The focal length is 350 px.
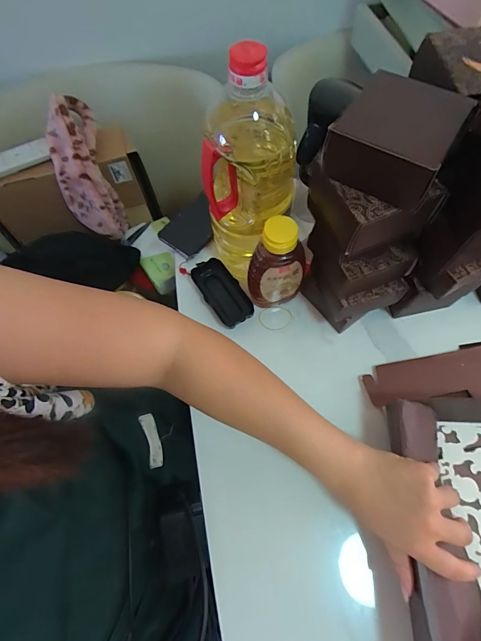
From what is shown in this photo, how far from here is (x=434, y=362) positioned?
0.473 metres

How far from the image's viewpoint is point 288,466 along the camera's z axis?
43.7cm

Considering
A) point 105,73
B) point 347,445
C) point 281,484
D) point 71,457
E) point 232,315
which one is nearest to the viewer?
point 71,457

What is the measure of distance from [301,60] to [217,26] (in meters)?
0.175

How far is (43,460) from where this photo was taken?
23.6 cm

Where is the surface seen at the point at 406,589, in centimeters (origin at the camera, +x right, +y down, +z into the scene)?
(15.8, 25.6, 33.2)

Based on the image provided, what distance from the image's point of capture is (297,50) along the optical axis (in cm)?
64.6

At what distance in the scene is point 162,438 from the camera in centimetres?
46.1

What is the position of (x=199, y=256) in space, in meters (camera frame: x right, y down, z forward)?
(-0.065, -0.100, 0.549)

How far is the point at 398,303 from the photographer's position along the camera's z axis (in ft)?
1.510

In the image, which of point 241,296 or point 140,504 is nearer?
point 140,504

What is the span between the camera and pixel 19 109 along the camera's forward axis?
66.1 centimetres

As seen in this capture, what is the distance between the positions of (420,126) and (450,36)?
89 mm

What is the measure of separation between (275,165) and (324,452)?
0.319m

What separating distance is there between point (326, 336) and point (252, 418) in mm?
203

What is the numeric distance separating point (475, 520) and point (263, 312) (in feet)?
1.143

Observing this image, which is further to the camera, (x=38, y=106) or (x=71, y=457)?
(x=38, y=106)

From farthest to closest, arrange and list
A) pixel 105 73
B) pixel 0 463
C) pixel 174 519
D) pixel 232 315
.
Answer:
pixel 105 73
pixel 232 315
pixel 174 519
pixel 0 463

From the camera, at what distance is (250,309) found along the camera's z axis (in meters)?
0.506

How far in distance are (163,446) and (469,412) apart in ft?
1.267

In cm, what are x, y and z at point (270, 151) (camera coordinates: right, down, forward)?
(3.4, -19.0, 39.4)

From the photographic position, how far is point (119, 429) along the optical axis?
0.430 metres
